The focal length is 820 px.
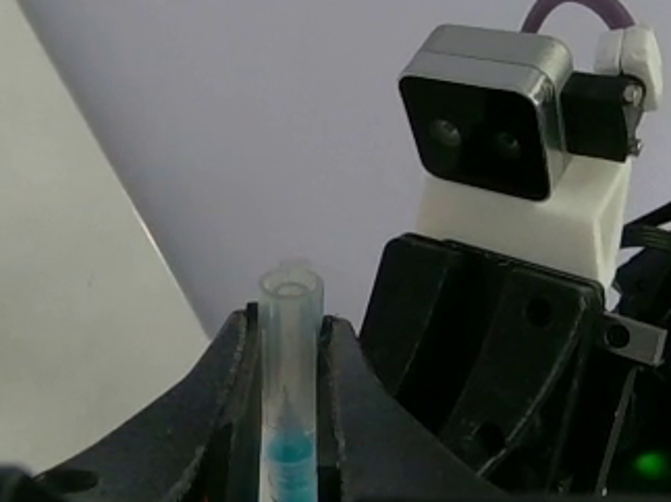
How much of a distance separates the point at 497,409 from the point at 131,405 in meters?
0.497

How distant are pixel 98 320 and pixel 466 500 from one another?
65.0cm

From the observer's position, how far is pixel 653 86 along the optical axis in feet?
0.699

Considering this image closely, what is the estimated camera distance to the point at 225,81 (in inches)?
31.51

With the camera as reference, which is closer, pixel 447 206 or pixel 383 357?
pixel 383 357

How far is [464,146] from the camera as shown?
224mm

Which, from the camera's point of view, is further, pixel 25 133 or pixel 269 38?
pixel 269 38

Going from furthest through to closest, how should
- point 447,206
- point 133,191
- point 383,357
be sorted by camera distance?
point 133,191 → point 447,206 → point 383,357

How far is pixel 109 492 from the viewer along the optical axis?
70 mm

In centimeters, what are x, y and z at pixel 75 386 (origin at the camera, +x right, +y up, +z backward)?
(-18.9, -9.9, -59.1)

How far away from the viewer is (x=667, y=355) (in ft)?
0.873

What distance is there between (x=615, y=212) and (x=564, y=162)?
0.022 m

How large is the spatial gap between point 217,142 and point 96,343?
0.263 meters

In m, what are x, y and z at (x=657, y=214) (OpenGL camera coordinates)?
(0.116, 0.013, -0.293)

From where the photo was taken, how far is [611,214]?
0.738 ft

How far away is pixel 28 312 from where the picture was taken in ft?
1.907

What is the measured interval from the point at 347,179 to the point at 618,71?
58.4cm

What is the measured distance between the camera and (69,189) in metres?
0.701

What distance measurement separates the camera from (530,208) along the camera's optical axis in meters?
0.226

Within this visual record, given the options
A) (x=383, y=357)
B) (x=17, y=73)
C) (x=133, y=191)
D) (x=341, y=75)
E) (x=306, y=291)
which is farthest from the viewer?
(x=133, y=191)

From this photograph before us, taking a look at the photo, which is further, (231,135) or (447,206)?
(231,135)

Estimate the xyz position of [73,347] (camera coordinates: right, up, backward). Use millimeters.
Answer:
(-196, -72, -608)
